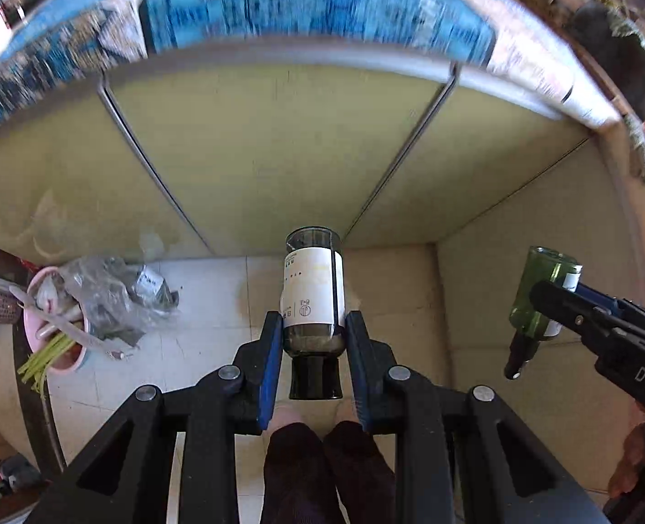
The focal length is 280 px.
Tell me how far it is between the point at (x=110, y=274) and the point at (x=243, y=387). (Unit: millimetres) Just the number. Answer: 712
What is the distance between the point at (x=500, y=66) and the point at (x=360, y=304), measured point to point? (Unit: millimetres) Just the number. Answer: 727
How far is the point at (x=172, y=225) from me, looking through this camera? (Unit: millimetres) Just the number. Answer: 511
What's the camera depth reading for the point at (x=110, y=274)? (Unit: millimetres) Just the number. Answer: 565
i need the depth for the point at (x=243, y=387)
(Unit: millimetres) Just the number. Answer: 75
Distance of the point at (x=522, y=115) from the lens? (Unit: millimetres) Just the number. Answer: 273
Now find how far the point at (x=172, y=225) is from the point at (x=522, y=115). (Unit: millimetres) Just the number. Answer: 641
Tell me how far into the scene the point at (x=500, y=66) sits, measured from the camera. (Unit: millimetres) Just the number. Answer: 175
